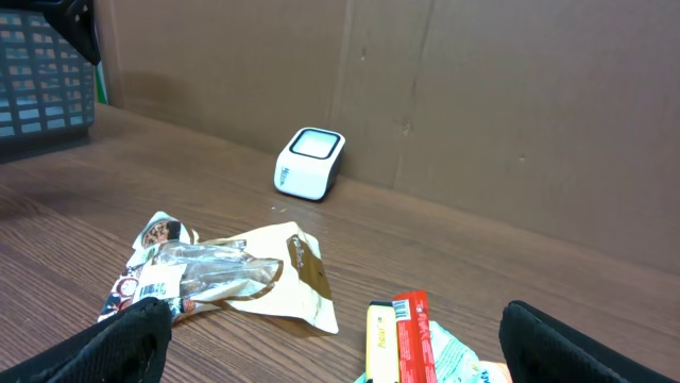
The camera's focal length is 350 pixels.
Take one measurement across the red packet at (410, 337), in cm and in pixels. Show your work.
True size ≈ 2.6 cm
Edge pixels: (398, 339), (429, 336)
Apparent size = √((429 - 398)² + (339 - 336)²) = 31 px
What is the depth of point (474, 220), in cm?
58.4
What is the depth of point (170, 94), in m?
0.83
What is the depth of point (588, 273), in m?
0.48
